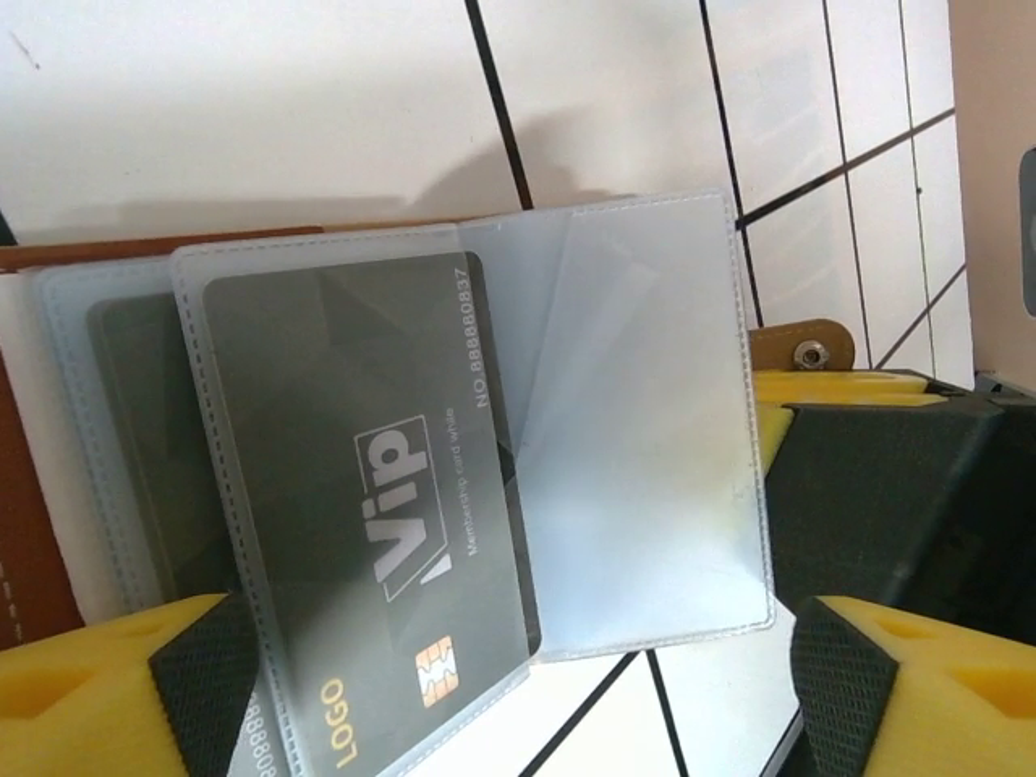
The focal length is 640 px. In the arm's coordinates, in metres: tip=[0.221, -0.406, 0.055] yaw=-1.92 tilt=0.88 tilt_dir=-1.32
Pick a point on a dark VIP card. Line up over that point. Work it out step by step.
Dark VIP card: at (358, 368)
Where the gripper would land: (414, 584)
Offset right in the image ≈ -0.011 m
Offset up in the image ≈ 0.038 m
Image right, in the arm's axes = (cos(yaw), sin(yaw)) = (cos(-1.92), sin(-1.92)) = (-0.342, -0.940)
Image up, in the arm's axes = (-sin(yaw), cos(yaw)) = (0.940, -0.342)
Move = offset right × image right + offset up × image up = -0.011 × (-0.342, -0.940) + 0.038 × (0.940, -0.342) = (0.039, -0.003) m
Goal = tip + move = (0.221, -0.406) + (0.039, -0.003) = (0.260, -0.409) m
Distance to move = √(0.039² + (-0.003)²) = 0.039 m
Lined up before the move (within 0.02 m)? 0.039 ≥ 0.02, so no
